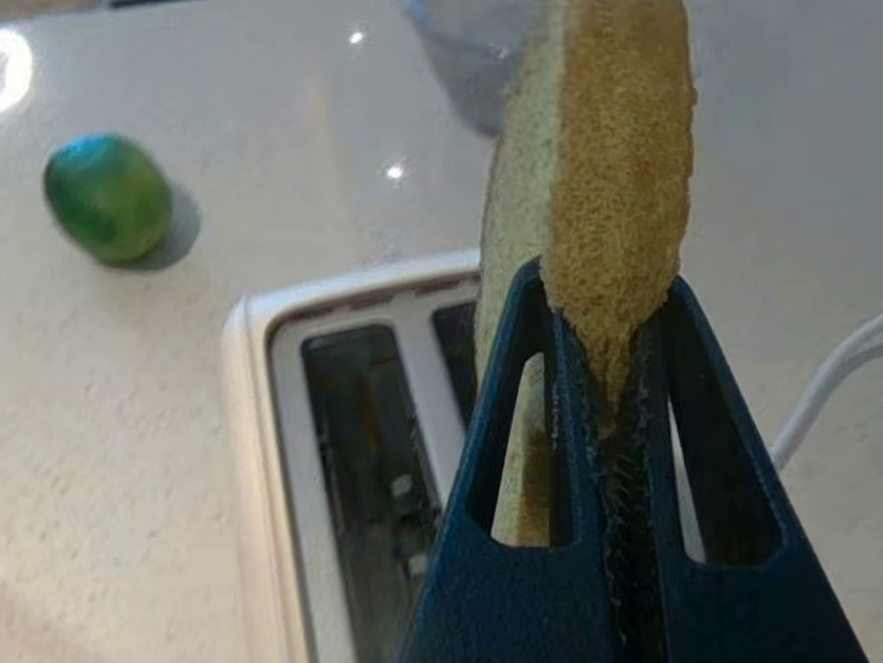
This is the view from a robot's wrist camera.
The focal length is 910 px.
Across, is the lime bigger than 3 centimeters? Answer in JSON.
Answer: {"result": true}
